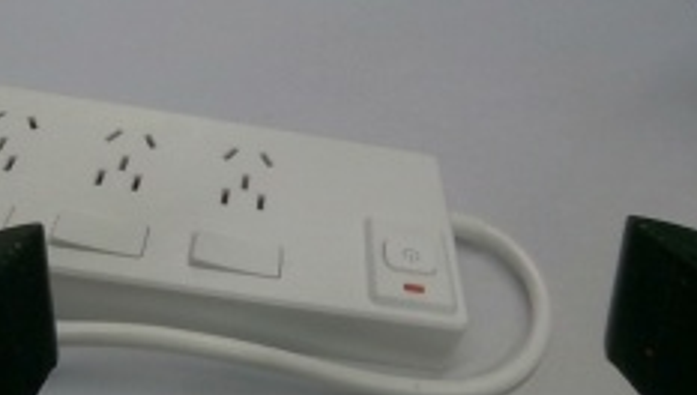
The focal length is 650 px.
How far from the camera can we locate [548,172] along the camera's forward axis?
324 mm

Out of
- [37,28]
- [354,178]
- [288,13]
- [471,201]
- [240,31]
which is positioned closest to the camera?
[354,178]

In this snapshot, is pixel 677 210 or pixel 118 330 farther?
pixel 677 210

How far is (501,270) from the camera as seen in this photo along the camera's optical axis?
26.6 centimetres

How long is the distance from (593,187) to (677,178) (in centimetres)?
5.3

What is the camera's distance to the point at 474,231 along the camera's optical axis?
26.6cm

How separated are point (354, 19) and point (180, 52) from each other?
115mm

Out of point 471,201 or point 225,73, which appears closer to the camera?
point 471,201

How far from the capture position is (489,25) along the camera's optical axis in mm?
423

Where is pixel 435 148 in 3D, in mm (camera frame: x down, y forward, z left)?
(-23, 316, -40)

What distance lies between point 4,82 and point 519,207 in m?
0.237

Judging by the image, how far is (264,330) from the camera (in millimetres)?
205

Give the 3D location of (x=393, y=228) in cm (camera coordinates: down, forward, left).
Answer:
(1.1, 23.3, -1.5)

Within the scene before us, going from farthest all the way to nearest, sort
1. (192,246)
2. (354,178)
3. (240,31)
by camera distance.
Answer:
(240,31) → (354,178) → (192,246)

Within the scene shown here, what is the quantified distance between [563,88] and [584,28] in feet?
0.287

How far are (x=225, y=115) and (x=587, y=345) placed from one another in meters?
0.177

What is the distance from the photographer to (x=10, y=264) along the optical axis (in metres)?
0.079

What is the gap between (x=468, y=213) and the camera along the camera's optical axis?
287 mm

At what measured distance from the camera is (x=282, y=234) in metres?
0.218

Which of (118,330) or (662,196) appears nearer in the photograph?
(118,330)

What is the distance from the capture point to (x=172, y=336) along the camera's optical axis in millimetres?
185

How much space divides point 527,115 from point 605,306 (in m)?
0.125

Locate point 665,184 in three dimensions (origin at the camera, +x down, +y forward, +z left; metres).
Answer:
(-0.006, 0.338, -0.153)
